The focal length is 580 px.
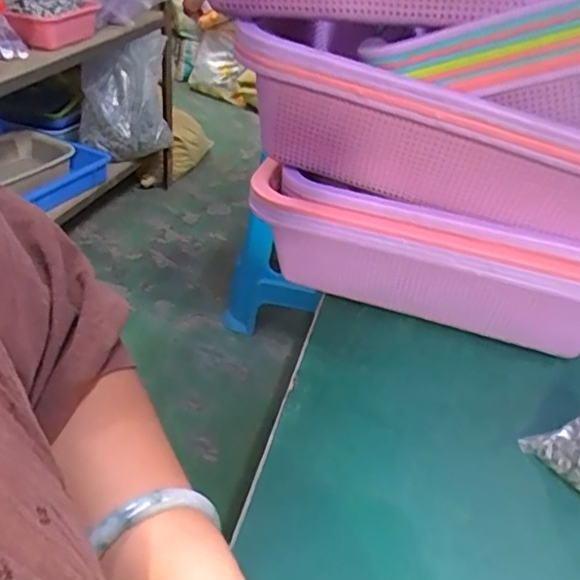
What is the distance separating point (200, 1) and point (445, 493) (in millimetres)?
2672

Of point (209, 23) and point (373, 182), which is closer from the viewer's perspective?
point (373, 182)

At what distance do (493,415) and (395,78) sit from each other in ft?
0.76

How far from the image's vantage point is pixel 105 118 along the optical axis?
5.729 ft

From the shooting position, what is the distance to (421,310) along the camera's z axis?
464mm

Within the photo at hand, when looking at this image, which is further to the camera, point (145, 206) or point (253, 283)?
point (145, 206)

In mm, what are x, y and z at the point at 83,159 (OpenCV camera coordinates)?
(-599, -379, 1676)

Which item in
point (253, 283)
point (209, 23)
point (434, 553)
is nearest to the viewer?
point (434, 553)

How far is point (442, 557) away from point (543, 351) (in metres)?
0.21

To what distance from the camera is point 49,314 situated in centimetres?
28.2

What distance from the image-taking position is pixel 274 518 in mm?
317

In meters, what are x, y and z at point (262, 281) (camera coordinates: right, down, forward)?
(-0.072, -0.023, 1.498)

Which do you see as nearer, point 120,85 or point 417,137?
point 417,137

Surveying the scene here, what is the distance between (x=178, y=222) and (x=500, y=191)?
5.647ft

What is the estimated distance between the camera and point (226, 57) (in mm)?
2757

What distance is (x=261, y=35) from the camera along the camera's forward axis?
0.36 m

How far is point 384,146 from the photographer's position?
1.274 ft

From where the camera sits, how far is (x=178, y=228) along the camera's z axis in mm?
1986

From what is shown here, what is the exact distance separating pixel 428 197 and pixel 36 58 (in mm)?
1289

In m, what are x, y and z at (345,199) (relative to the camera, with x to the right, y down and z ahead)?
(0.040, -0.065, 0.417)

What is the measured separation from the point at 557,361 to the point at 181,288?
135.4cm

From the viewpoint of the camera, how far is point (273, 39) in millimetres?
355

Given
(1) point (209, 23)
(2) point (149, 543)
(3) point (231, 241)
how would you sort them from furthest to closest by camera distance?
1. (1) point (209, 23)
2. (3) point (231, 241)
3. (2) point (149, 543)
